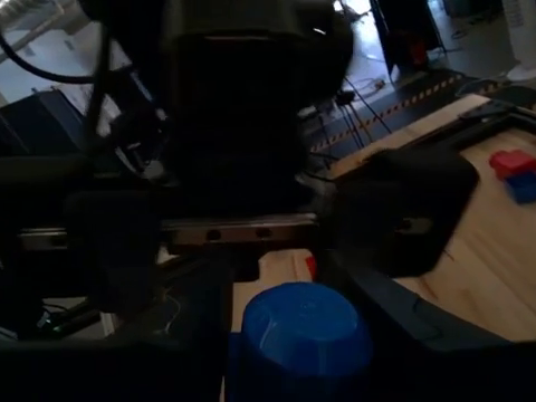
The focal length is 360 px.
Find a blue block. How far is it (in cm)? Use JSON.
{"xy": [527, 189], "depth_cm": 41.2}
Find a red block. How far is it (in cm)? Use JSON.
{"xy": [511, 162], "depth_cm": 43.8}
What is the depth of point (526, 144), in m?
0.504
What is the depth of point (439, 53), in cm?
355.3
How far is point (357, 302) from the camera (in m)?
0.081
